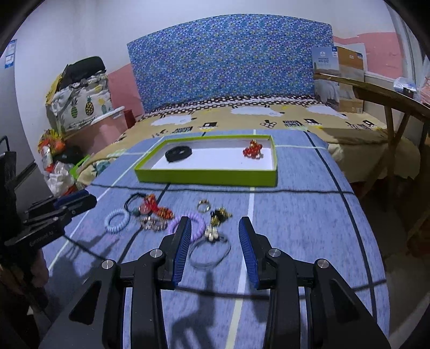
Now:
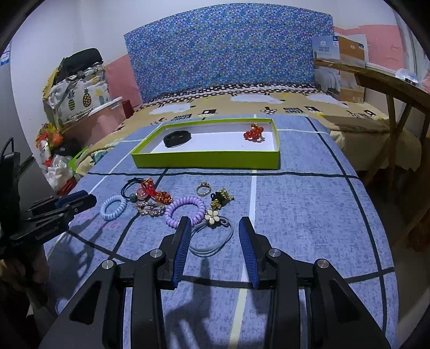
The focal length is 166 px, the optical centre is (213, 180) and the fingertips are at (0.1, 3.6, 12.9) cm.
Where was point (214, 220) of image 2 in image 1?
[213, 236]
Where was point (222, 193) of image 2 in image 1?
[221, 210]
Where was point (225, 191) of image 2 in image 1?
[223, 208]
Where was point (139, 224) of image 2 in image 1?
[143, 238]
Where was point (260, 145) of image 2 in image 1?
[259, 163]
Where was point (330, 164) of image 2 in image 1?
[326, 181]
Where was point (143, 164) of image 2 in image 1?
[145, 179]
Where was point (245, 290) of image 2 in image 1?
[241, 301]
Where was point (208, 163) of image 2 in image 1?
[208, 180]
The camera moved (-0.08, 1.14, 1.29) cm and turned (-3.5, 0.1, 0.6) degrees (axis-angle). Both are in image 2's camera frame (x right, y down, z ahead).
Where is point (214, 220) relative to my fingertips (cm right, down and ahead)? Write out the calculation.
Same point in image 1: (213, 236)
Lens distortion: small
Corrected for the turn = (213, 236) rotated by (3.5, -0.1, -0.6) degrees = (213, 225)
Disparity in y = 225 - 220 = 5 px, too small to triangulate
Estimated depth ~ 18.1 cm
Right of the camera = (x - centre x) * depth / focal length = (214 - 213) * 18.1 / 166 = 0.1 cm
Down from the camera = (y - centre y) * depth / focal length = (220 - 180) * 18.1 / 166 = 4.4 cm
From the fingertips = (right, down, depth) - fingertips = (0.1, 4.4, 18.1) - (0.1, 3.6, 12.9) = (0.0, 0.8, 5.2) cm
Between the fingers? no
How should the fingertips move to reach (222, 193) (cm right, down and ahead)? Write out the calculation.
Same point in image 1: (221, 210)
Lens distortion: small
Corrected for the turn = (221, 210) rotated by (3.5, -0.1, -0.6) degrees = (221, 200)
Disparity in y = 200 - 193 = 7 px, too small to triangulate
Estimated depth ~ 20.7 cm
Right of the camera = (x - centre x) * depth / focal length = (222 - 213) * 20.7 / 166 = 1.1 cm
Down from the camera = (y - centre y) * depth / focal length = (193 - 180) * 20.7 / 166 = 1.6 cm
From the fingertips = (right, down, depth) - fingertips = (1.1, 1.6, 20.7) - (0.1, 3.6, 12.9) = (1.0, -2.0, 7.8) cm
Between the fingers? no
